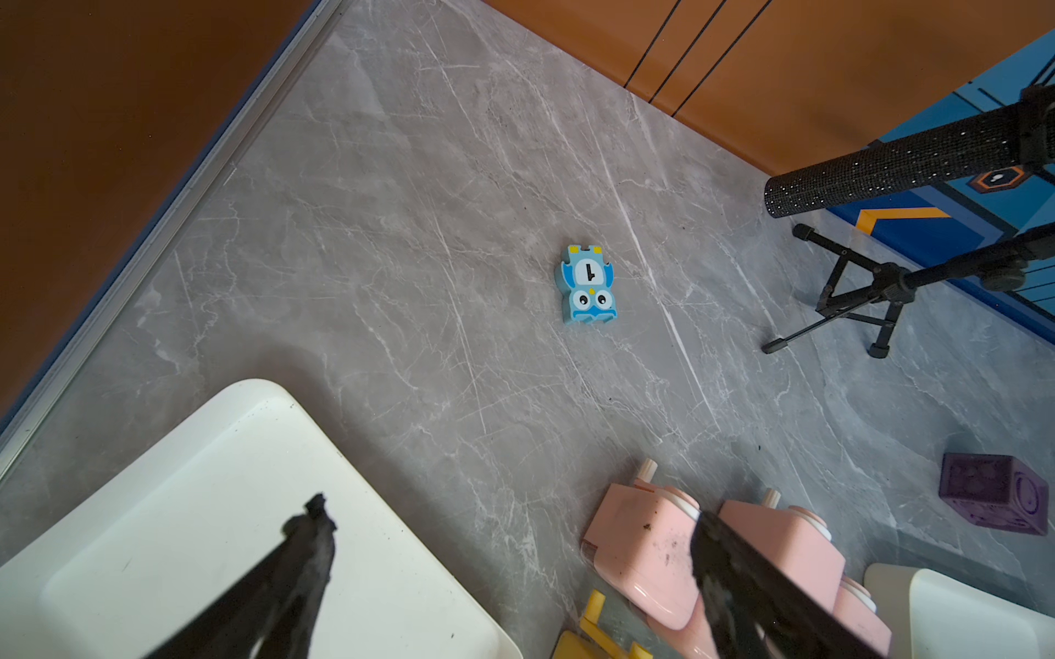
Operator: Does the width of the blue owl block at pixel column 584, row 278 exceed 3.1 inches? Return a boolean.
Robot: False
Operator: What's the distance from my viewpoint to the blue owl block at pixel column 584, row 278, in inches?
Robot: ~13.7 inches
